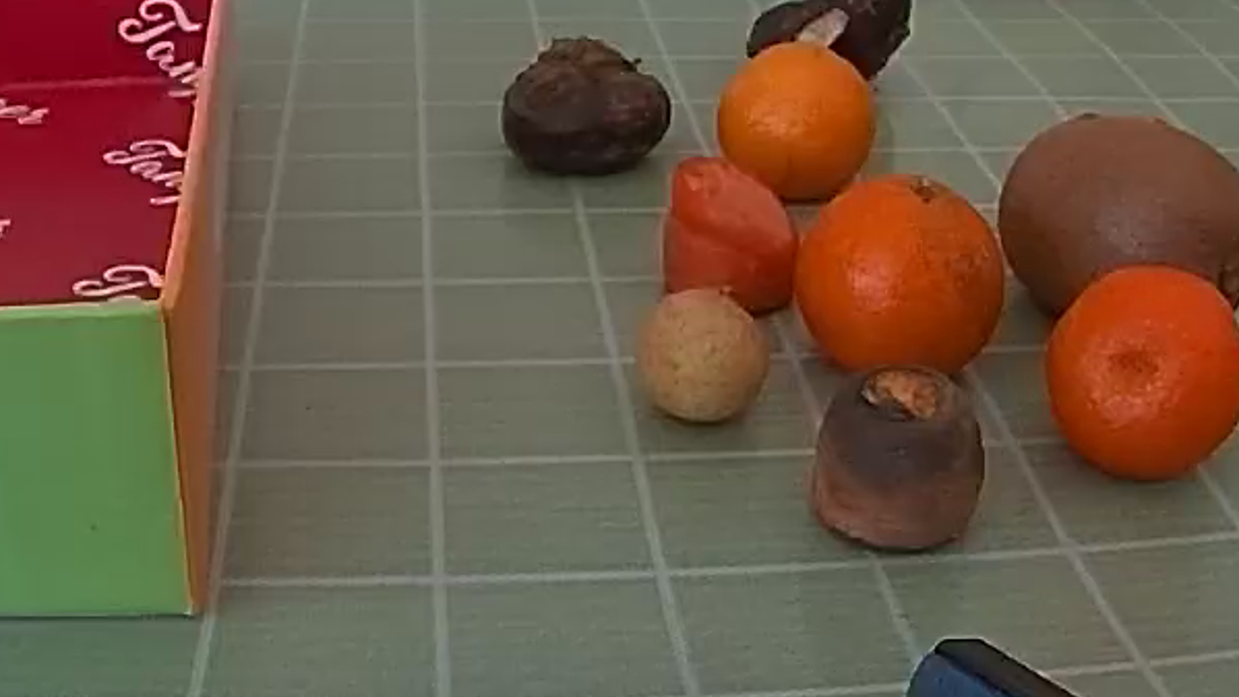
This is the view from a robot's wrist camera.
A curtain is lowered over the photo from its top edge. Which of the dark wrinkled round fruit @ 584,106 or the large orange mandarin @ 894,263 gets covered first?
the dark wrinkled round fruit
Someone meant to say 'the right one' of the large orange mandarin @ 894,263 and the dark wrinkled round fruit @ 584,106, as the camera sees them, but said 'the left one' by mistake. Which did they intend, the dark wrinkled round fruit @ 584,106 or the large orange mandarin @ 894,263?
the large orange mandarin
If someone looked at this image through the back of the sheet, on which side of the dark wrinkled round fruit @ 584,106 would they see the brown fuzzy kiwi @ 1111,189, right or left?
left
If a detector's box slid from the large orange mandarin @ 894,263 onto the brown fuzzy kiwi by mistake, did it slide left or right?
right
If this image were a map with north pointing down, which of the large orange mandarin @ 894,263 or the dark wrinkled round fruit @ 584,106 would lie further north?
the large orange mandarin
